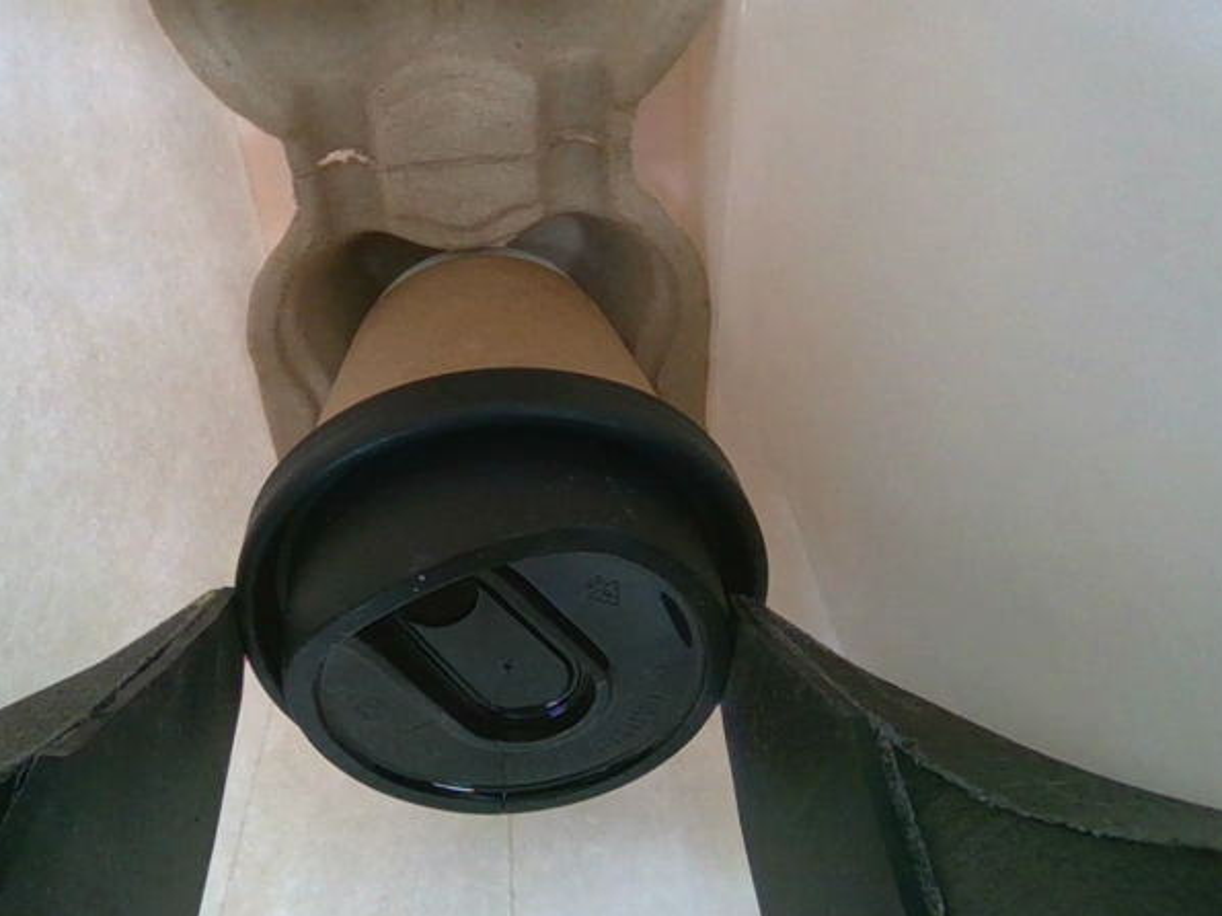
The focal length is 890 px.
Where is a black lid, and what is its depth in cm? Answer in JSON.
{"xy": [506, 545], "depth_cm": 11.3}
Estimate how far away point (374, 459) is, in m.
0.128
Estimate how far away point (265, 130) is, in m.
0.199
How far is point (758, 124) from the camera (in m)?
0.216
